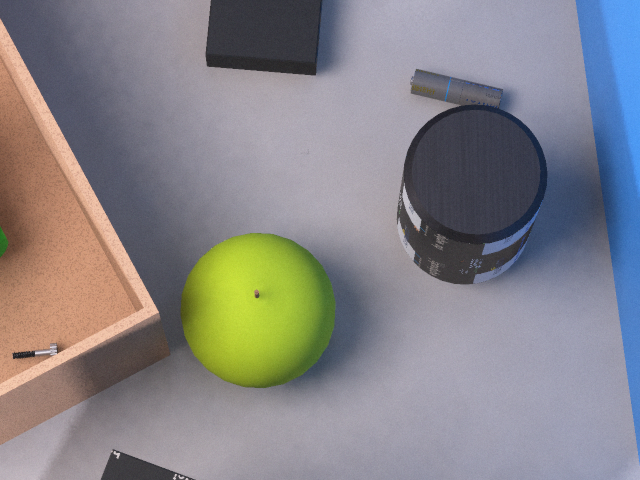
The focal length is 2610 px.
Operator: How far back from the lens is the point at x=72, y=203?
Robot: Close to 1.44 metres.
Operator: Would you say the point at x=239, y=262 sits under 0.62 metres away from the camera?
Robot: No
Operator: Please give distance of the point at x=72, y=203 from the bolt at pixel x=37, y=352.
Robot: They're about 0.09 metres apart.
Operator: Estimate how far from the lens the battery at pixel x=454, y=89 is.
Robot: The camera is 1.45 metres from the battery at pixel x=454, y=89.
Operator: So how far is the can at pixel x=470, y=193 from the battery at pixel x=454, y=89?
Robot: Roughly 0.13 metres in a straight line.
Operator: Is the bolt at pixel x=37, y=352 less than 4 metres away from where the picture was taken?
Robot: Yes
